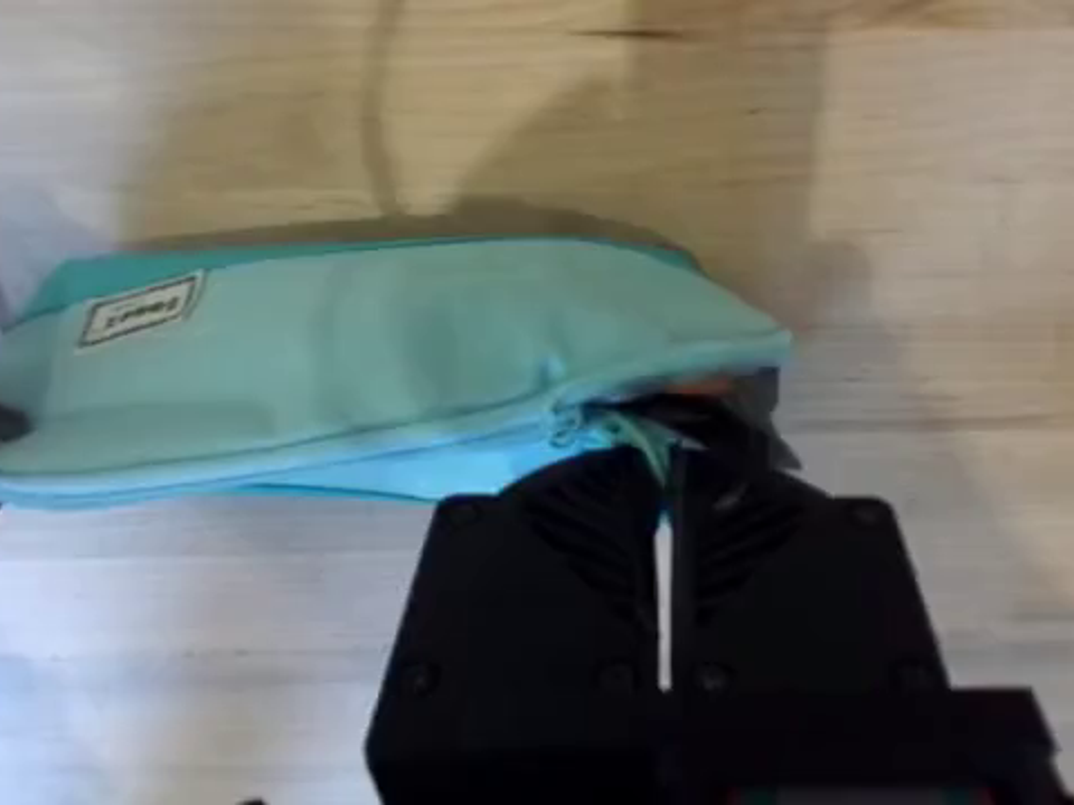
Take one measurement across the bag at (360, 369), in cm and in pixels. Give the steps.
Physical span: about 8.1 cm
Opposite edges: (356, 244), (364, 495)
Apparent span = sqrt((364 - 356)^2 + (495 - 244)^2) = 251 px
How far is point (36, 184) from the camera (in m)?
0.253
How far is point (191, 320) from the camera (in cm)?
22.7
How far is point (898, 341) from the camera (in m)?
0.287
